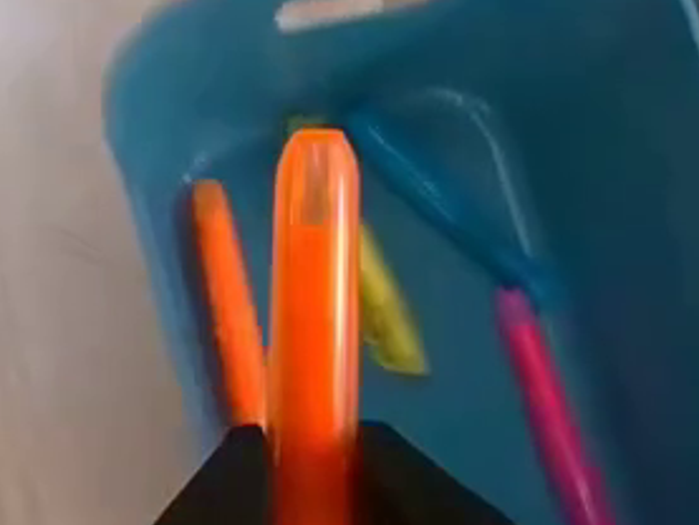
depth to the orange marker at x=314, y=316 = 99 mm
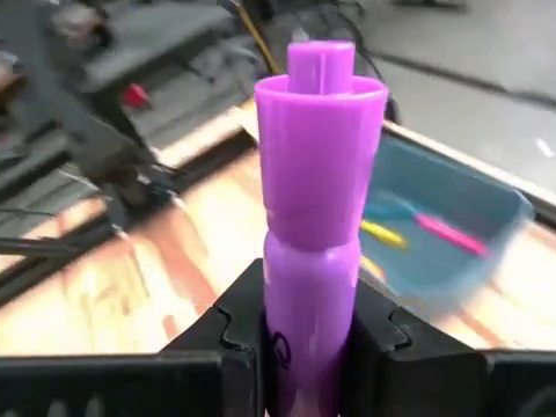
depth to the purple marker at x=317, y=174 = 58 mm
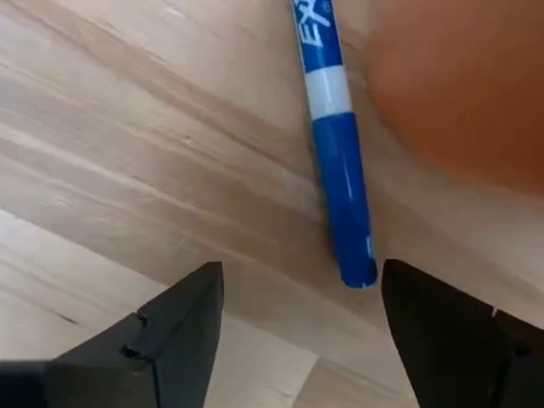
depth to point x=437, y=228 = 124 mm
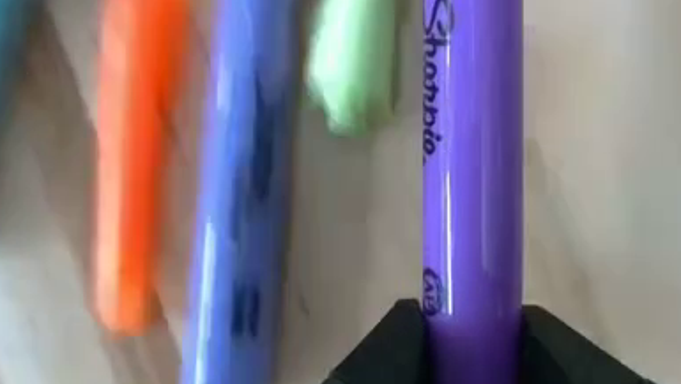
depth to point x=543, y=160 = 134 mm
